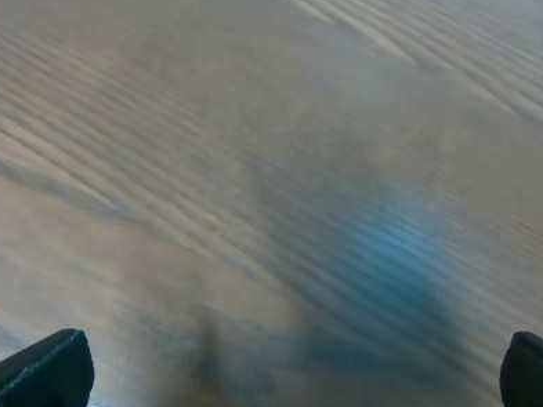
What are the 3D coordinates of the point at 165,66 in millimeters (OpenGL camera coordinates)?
(-59, 76, -249)

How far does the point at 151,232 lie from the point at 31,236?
0.049m

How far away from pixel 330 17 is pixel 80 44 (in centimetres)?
15.5

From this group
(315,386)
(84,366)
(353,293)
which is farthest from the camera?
(353,293)

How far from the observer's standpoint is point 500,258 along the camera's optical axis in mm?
227

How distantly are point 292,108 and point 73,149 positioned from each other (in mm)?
114

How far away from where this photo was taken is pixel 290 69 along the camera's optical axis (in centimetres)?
26.5

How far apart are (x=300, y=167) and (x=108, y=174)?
9.3 cm

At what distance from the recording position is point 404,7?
313 mm

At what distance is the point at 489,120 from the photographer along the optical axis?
273 millimetres

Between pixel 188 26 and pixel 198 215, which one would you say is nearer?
pixel 198 215

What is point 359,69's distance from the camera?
275 mm

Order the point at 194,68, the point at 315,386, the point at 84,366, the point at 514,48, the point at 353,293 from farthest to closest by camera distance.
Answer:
1. the point at 514,48
2. the point at 194,68
3. the point at 353,293
4. the point at 315,386
5. the point at 84,366

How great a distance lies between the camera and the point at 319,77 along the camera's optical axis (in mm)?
266

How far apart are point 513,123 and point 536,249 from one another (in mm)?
88

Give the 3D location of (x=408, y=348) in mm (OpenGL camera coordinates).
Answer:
(61, -64, -196)

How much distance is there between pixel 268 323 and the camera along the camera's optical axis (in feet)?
0.630

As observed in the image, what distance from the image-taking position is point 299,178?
0.752 ft

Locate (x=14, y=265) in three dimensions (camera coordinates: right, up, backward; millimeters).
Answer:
(-104, -25, -187)

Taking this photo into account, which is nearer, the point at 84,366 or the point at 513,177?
the point at 84,366

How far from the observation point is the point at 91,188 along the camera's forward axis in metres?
0.208

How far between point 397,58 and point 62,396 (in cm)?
26.7

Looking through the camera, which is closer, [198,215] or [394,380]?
[394,380]
